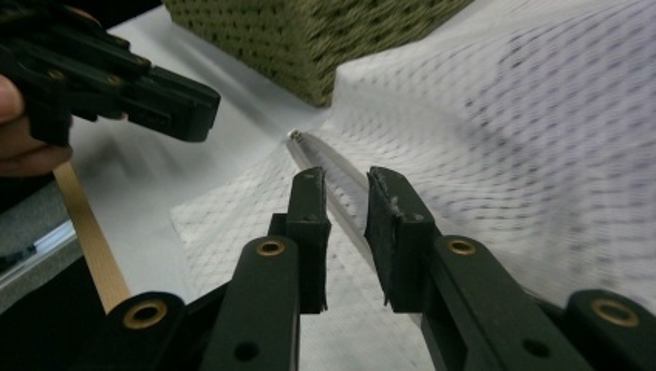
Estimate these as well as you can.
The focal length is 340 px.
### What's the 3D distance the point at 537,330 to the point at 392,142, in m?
Approximately 0.154 m.

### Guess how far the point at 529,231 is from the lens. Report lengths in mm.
Approximately 149 mm.

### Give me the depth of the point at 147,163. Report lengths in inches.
Approximately 9.4 in.

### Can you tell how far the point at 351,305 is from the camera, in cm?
Approximately 14.7 cm.

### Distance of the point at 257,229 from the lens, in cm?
Approximately 18.2 cm.

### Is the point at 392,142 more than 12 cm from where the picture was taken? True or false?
True.

